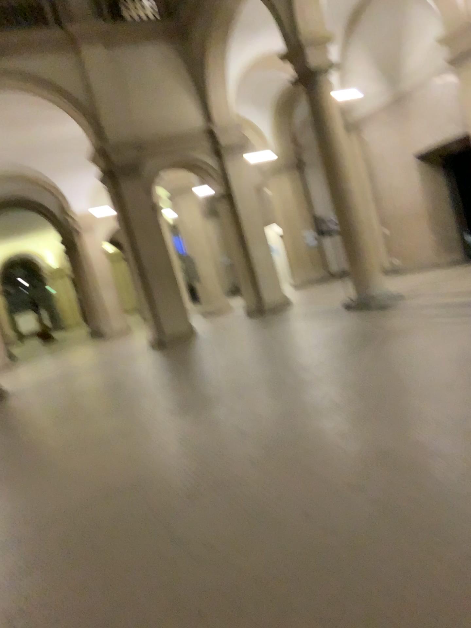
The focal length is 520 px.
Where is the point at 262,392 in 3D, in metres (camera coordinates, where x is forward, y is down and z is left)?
(4.80, 0.78, -0.26)

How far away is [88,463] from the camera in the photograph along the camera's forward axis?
415 cm

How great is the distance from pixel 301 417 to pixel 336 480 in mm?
1114

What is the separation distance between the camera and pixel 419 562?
2.01 m

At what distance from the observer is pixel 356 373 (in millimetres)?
4586

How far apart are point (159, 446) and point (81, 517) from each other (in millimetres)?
946

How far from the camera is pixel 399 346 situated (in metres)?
4.98

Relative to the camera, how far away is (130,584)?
2.40 metres

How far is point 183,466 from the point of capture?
142 inches

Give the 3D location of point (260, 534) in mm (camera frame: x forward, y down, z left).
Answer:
(2502, 1088, -123)

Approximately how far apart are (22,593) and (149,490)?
3.16 ft

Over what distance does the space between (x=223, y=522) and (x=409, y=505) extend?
939 millimetres

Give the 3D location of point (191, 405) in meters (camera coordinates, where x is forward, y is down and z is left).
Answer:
(4.97, 0.93, 0.41)

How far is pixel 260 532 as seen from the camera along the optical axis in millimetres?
2523

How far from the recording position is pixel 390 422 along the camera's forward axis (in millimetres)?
3377

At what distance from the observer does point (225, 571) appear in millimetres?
2293

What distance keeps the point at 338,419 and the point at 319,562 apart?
1.55 metres
